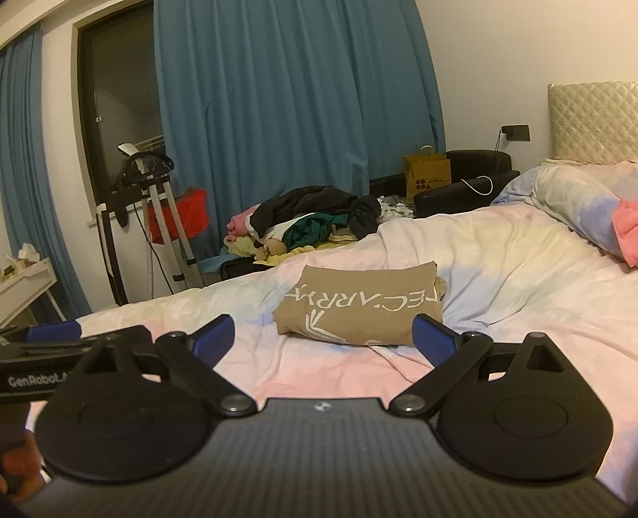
If you stretched a string from the point at 173,230 straight to the point at 314,146, how long would it be?
0.92 metres

Need depth of the point at 219,294 from the camera.
0.64 metres

Tell me if the point at 253,231 is beyond 3 metres from the camera. Write 1 for yes and 0 for no.
0

is the point at 378,158 more distant from the lens than the point at 260,66
Write 1 for yes and 0 for no.
1

Would you say the point at 130,256 sits under 0.7 metres away from the camera? Write 1 for yes and 0 for no.
0

